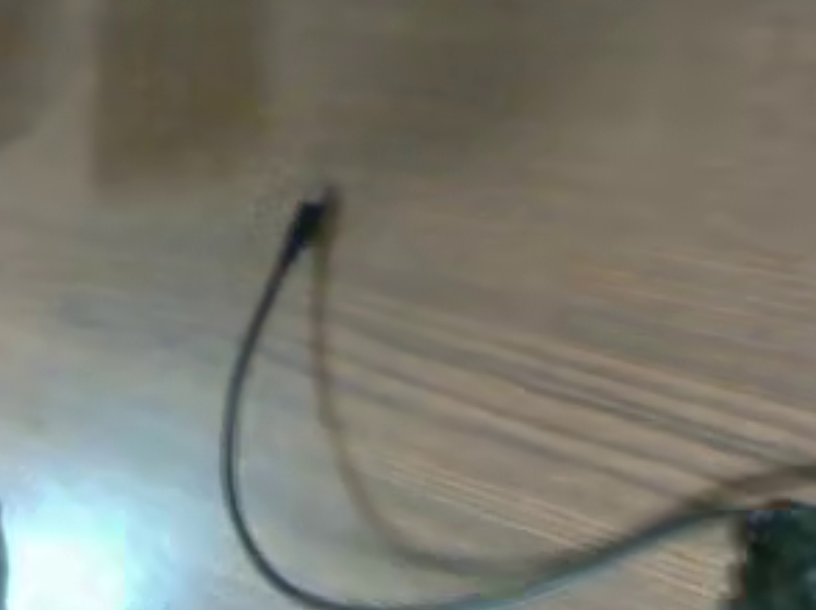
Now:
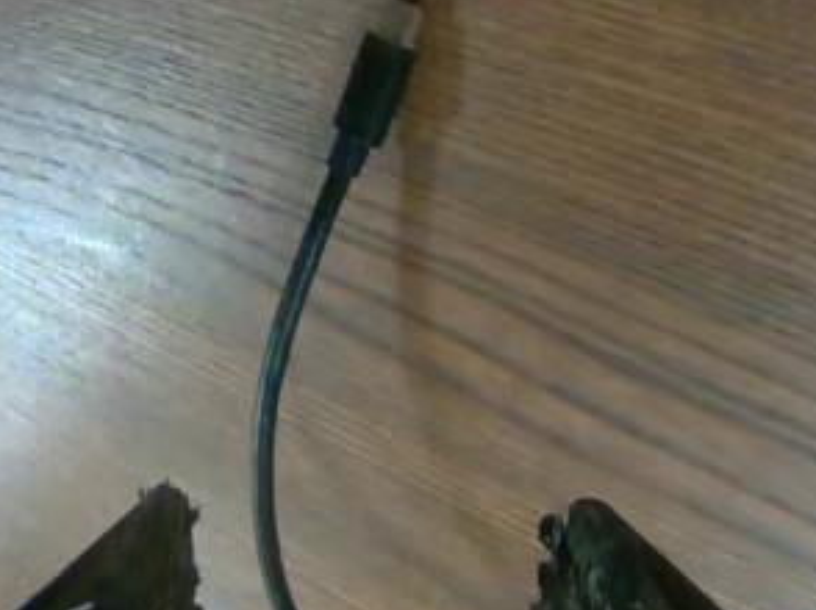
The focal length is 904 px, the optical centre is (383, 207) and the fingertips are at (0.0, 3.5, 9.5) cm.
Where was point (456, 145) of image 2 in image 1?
[353, 255]
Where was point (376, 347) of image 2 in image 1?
[299, 371]
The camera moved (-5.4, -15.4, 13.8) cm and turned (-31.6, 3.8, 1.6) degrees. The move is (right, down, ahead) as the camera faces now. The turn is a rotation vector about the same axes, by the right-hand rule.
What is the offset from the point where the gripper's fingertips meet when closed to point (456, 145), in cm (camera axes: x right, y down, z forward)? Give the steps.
Match in image 1: (353, 255)
Lens distortion: small
Without the rotation = (353, 255) rotated by (31.6, -3.8, -1.6) degrees = (277, -284)
Shift in y = -284 − 145 = -429 px
Pixels from centre = -284 − 207 = -491 px
Depth = (focal length × move down − pixels from centre × move ahead) / shift = (904 × (-15.4) − (-491) × 13.8) / (-429) = (-13921.6 − (-6775.8)) / (-429) = -7145.8 / (-429) = 16.7 cm
Right of the camera = (x − centre x) × depth / focal length = (456 − 383) × 16.7 / 904 = 1.3 cm
Down from the camera = (y − centre y) × depth / focal length = (145 − 207) × 16.7 / 904 = -1.1 cm
Offset = (right, down, depth) − fingertips = (1.3, -1.1, 16.7) − (0.0, 3.5, 9.5) = (1.3, -4.6, 7.2) cm
Is that point where the fingertips would close? no
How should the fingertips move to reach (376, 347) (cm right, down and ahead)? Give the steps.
Match in image 1: (299, 371)
Lens distortion: small
Without the rotation = (299, 371) rotated by (31.6, -3.8, -1.6) degrees = (228, -143)
Shift in y = -143 − 347 = -490 px
Pixels from centre = -143 − 207 = -350 px
Depth = (focal length × move down − pixels from centre × move ahead) / shift = (904 × (-15.4) − (-350) × 13.8) / (-490) = (-13921.6 − (-4830)) / (-490) = -9091.6 / (-490) = 18.6 cm
Right of the camera = (x − centre x) × depth / focal length = (376 − 383) × 18.6 / 904 = -0.1 cm
Down from the camera = (y − centre y) × depth / focal length = (347 − 207) × 18.6 / 904 = 2.9 cm
Offset = (right, down, depth) − fingertips = (-0.1, 2.9, 18.6) − (0.0, 3.5, 9.5) = (-0.1, -0.6, 9.1) cm
Is that point where the fingertips would close? no
